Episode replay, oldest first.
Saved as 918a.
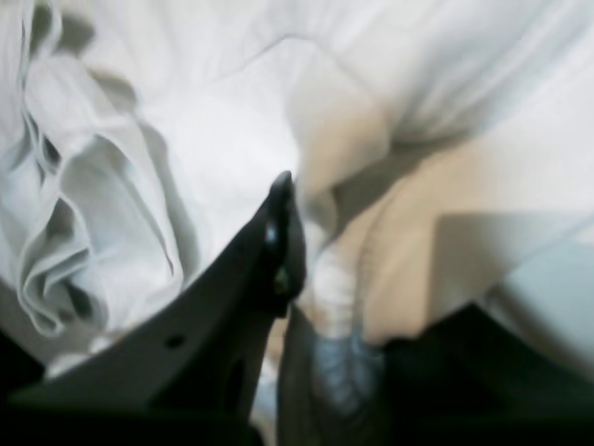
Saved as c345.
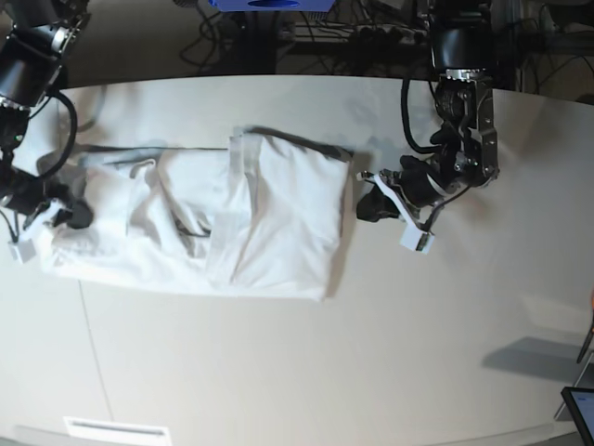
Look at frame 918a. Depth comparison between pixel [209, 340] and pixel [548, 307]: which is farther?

pixel [548, 307]

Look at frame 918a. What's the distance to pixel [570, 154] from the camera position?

3.6 inches

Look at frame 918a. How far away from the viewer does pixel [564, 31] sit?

3.3 inches

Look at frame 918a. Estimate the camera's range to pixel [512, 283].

4.1 inches

